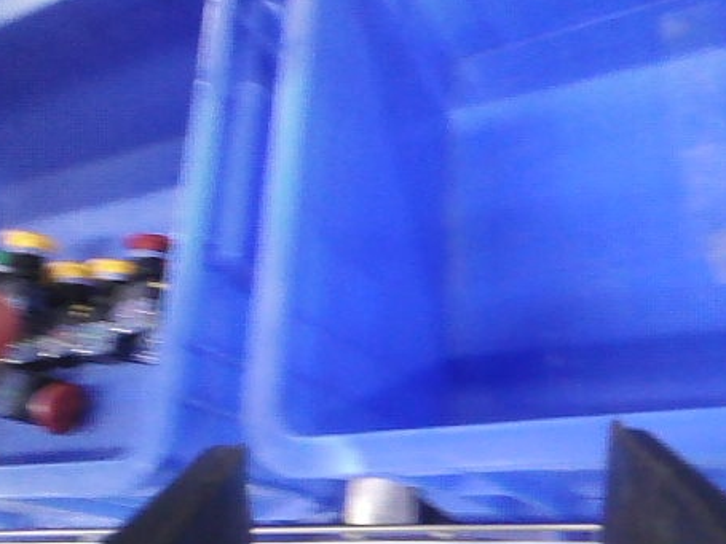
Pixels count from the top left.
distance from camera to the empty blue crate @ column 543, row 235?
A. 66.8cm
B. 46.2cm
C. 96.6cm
B.

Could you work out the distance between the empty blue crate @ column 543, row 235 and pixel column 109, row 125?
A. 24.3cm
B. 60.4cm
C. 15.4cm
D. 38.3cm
D.

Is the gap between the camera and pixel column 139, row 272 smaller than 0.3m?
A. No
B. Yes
A.

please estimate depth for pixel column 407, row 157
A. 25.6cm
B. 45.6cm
B.

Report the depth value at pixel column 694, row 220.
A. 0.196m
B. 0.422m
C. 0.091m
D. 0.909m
B.

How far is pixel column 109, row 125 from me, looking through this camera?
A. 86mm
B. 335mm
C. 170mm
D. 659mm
D.

